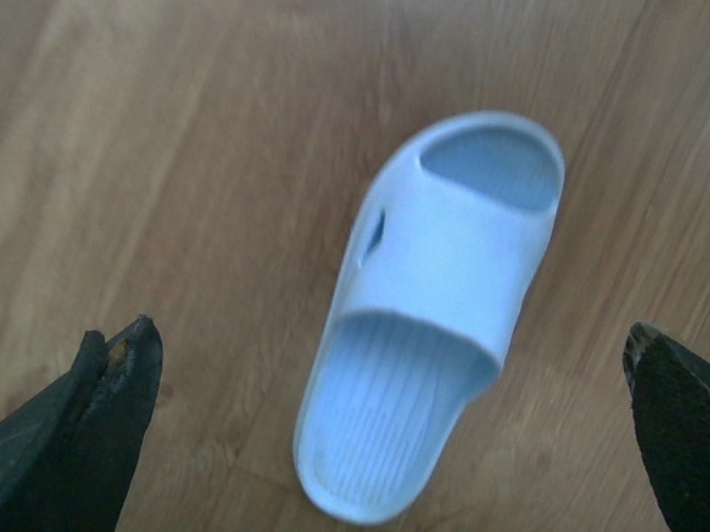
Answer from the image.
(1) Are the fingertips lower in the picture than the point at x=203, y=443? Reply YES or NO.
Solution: NO.
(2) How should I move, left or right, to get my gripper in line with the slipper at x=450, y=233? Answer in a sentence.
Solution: For alignment with the slipper at x=450, y=233, the direction of travel is right.
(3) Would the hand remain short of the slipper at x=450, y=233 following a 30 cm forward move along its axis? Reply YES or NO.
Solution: NO
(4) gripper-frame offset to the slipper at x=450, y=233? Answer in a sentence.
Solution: The TCP reaches the slipper at x=450, y=233 after a tool-frame translation of 4.9 cm right, 8.5 cm down and 17.2 cm forward.
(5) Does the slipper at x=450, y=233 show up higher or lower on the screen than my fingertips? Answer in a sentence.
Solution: The slipper at x=450, y=233 is higher in the frame.
